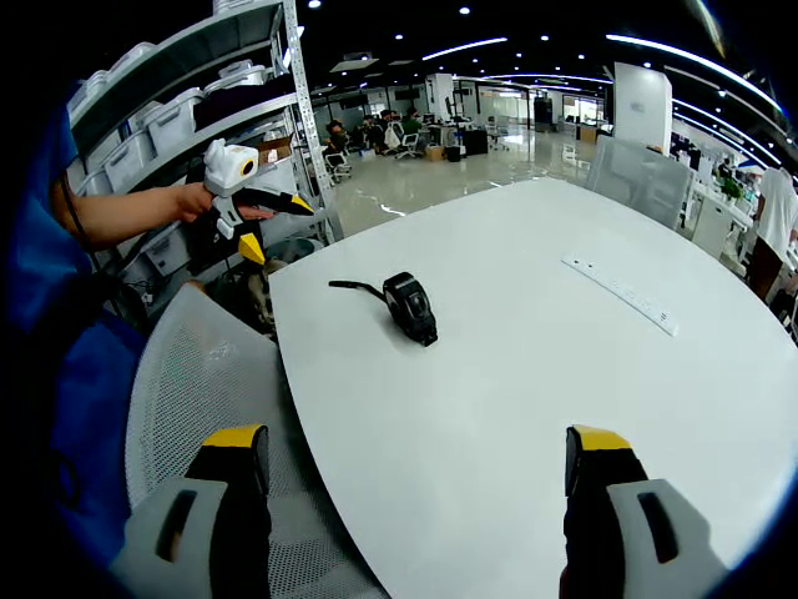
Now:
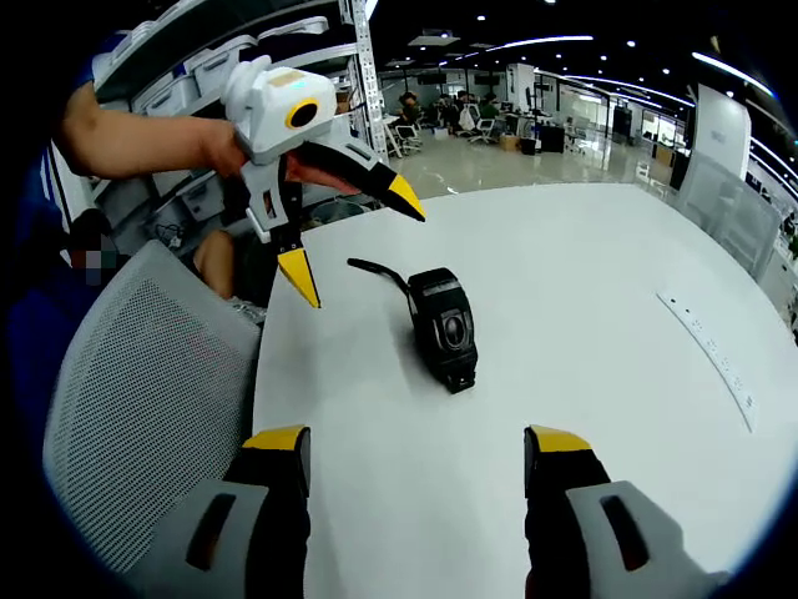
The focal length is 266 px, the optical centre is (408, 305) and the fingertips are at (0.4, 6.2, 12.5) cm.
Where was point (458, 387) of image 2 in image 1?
[428, 342]
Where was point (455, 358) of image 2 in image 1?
[422, 322]
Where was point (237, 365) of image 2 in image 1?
[267, 369]
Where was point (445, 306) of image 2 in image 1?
[410, 291]
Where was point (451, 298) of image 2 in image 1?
[413, 287]
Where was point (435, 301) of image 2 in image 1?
[404, 290]
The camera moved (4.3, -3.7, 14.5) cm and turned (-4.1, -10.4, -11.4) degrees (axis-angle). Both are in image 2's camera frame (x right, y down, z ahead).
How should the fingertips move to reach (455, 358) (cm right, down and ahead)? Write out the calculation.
Same point in image 1: (422, 322)
Lens distortion: small
Without the rotation = (422, 322) rotated by (4.1, 10.4, 11.4) degrees = (469, 311)
Shift in y = 311 − 358 = -47 px
Pixels from centre = 311 − 305 = 6 px
Depth = (focal length × move down − pixels from centre × move ahead) / shift = (266 × (-3.7) − 6 × 14.5) / (-47) = (-984.2 − 87) / (-47) = -1071.2 / (-47) = 22.8 cm
Right of the camera ≈ 4.1 cm
Down from the camera ≈ 4.7 cm
From the fingertips = (right, down, depth) − fingertips = (4.1, 4.7, 22.8) − (0.4, 6.2, 12.5) = (3.7, -1.5, 10.3) cm
Would closing now pinch that exact spot? no
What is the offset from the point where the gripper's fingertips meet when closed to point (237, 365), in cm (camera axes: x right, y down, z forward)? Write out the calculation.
Same point in image 1: (267, 369)
Lens distortion: too large to triangulate
Estimated depth ≈ 27.7 cm
Right of the camera ≈ -21.5 cm
Down from the camera ≈ 7.4 cm
From the fingertips = (right, down, depth) − fingertips = (-21.5, 7.4, 27.7) − (0.4, 6.2, 12.5) = (-21.9, 1.2, 15.2) cm
Would closing now pinch that exact spot? no
